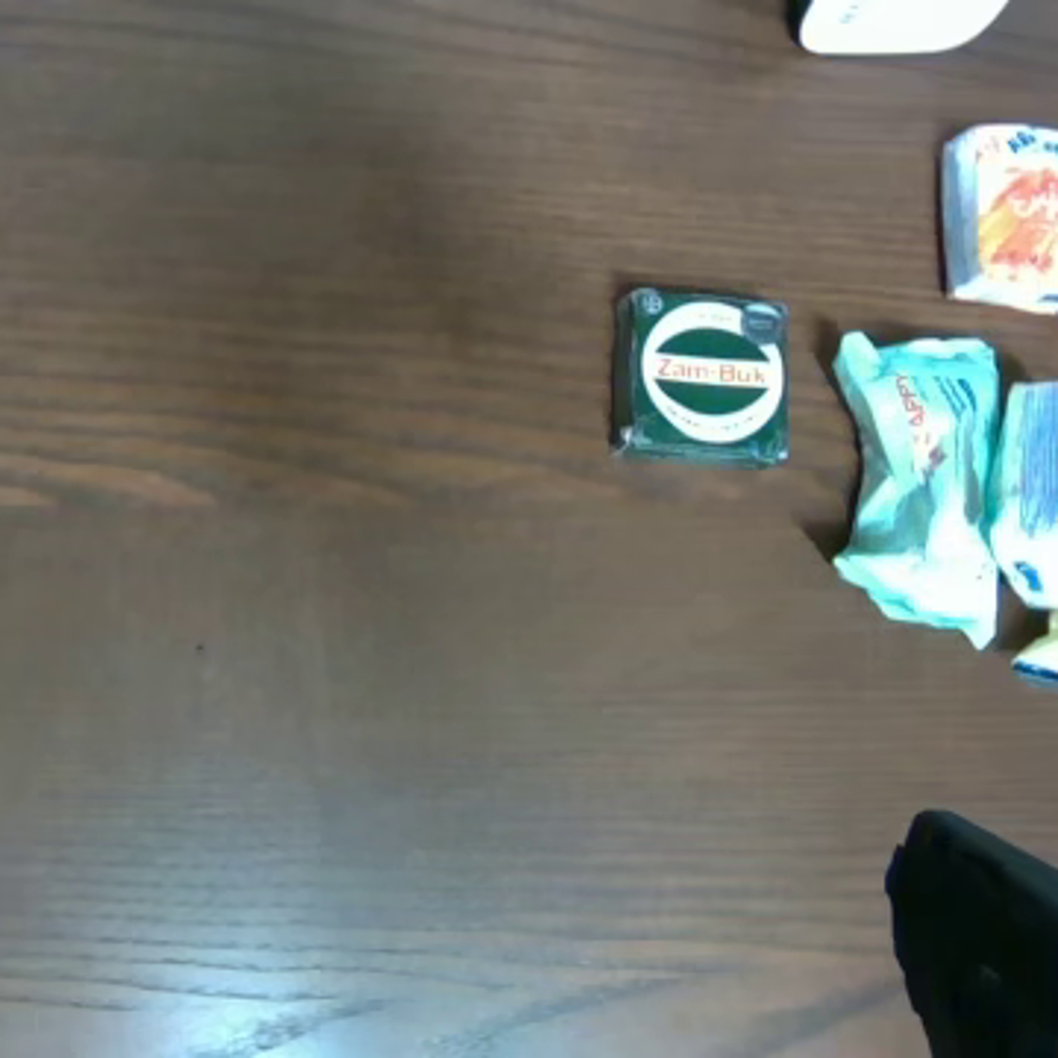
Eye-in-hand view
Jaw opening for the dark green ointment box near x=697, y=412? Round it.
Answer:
I'd say 7 cm.
